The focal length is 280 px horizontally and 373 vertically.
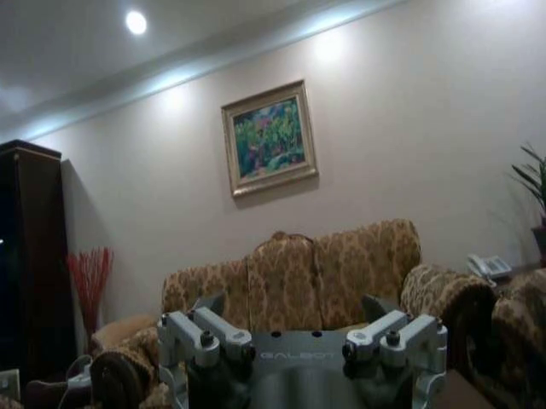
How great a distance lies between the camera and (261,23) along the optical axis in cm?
259.2

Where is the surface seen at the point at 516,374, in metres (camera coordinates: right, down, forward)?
(1.134, 0.583, 1.296)

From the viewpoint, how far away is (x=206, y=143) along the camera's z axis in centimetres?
267.2

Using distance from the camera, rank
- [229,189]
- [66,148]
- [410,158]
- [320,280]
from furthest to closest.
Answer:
[66,148], [229,189], [410,158], [320,280]

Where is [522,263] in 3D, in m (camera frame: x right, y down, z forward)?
(1.924, 0.317, 2.143)

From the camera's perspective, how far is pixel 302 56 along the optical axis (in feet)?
8.388

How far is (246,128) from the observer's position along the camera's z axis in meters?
2.589

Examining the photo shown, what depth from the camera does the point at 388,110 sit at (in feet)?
7.846

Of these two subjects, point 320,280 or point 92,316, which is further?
point 92,316

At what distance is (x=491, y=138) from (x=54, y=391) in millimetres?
3630

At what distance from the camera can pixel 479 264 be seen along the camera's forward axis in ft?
6.398

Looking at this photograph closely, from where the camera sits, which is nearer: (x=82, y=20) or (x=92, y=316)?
(x=82, y=20)

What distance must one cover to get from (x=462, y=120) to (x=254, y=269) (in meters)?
1.946

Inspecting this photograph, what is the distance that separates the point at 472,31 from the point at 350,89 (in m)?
1.041

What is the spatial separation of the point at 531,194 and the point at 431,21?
4.364 feet

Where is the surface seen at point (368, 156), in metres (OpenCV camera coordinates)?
(0.809, -0.347, 2.401)

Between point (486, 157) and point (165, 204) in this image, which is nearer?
point (486, 157)

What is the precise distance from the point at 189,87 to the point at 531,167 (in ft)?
9.839

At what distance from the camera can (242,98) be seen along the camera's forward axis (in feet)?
8.550

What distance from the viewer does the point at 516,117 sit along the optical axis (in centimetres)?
220.6

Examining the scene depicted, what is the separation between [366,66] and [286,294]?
1644 mm

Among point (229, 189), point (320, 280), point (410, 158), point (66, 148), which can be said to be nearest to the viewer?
point (320, 280)

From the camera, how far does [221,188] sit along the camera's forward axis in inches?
103.07
